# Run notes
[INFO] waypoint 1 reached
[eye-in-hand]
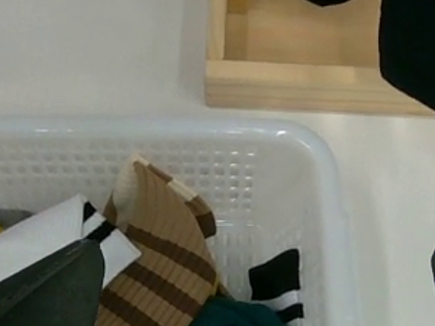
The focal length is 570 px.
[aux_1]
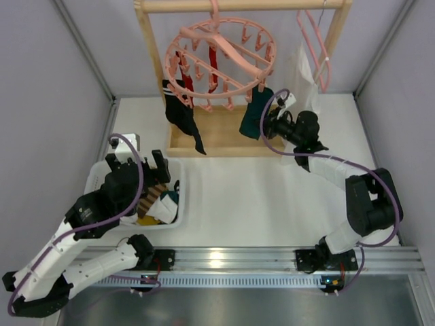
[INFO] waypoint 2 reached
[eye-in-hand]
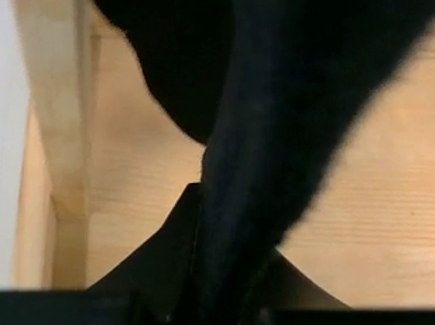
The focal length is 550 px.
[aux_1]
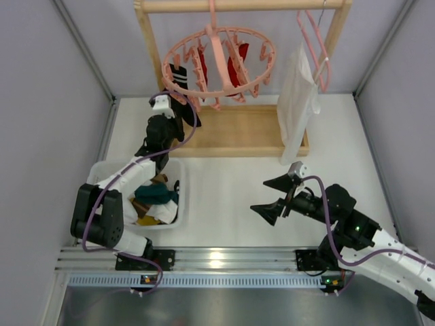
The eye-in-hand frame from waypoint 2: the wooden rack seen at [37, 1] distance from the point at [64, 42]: 1.9 cm
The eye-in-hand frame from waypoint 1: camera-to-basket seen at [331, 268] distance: 32.8 cm
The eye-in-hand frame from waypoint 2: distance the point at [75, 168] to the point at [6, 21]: 17.1 cm
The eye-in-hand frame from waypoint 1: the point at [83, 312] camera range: 13.6 cm
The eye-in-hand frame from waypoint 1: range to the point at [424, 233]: 43.9 cm
